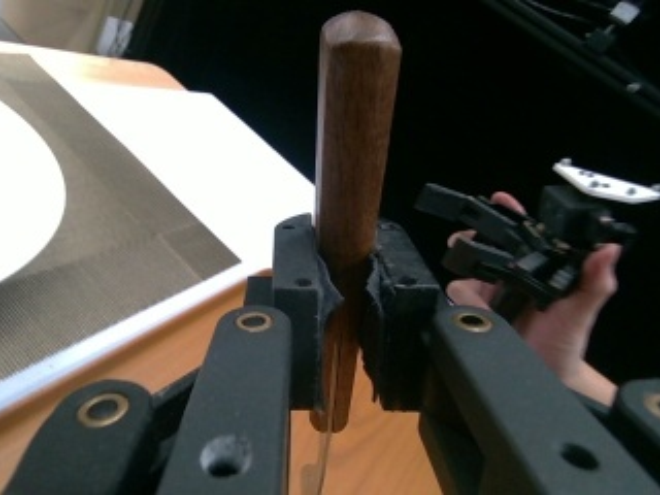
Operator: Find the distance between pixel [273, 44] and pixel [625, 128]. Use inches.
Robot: 35.2
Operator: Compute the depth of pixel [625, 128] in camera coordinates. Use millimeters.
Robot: 1016
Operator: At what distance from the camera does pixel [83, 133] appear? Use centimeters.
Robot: 36.7
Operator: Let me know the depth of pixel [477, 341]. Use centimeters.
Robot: 7.0
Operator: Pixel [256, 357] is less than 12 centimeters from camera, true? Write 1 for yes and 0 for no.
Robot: 1
